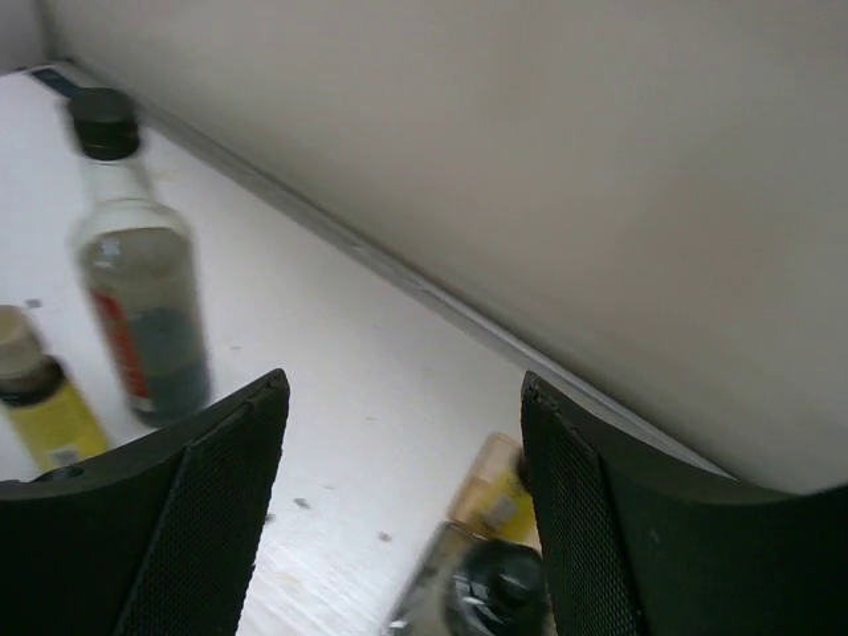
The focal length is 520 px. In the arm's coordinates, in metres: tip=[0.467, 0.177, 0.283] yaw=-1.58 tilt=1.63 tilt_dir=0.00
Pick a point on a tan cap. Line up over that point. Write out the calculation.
Tan cap: at (21, 354)
Spot straight below the gripper: (324, 618)
Error right in the picture: about -0.178 m
Error up in the picture: about 0.078 m
Picture right, in the arm's axes = (cos(yaw), sin(yaw)) = (cos(-1.58), sin(-1.58)) = (-0.009, -1.000)
Picture up, in the arm's axes = (-sin(yaw), cos(yaw)) = (1.000, -0.009)
Move = error right * picture right + error up * picture up = -0.178 * (-0.009, -1.000) + 0.078 * (1.000, -0.009) = (0.080, 0.177) m
New position = tip + move = (0.467, 0.177) + (0.080, 0.177) = (0.547, 0.354) m
Distance to move = sqrt(0.080^2 + 0.177^2) = 0.194 m
Lined up already (within 0.02 m)? 0.194 >= 0.02, so no
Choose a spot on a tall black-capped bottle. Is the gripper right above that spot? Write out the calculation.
Tall black-capped bottle: at (134, 255)
Spot straight below the gripper: (324, 618)
Error right in the picture: about -0.134 m
Error up in the picture: about 0.129 m
Picture right, in the arm's axes = (cos(yaw), sin(yaw)) = (cos(-1.58), sin(-1.58)) = (-0.009, -1.000)
Picture up, in the arm's axes = (-sin(yaw), cos(yaw)) = (1.000, -0.009)
Move = error right * picture right + error up * picture up = -0.134 * (-0.009, -1.000) + 0.129 * (1.000, -0.009) = (0.130, 0.133) m
New position = tip + move = (0.467, 0.177) + (0.130, 0.133) = (0.597, 0.310) m
Distance to move = sqrt(0.130^2 + 0.133^2) = 0.186 m
Lined up (within 0.02 m)? 0.186 >= 0.02, so no
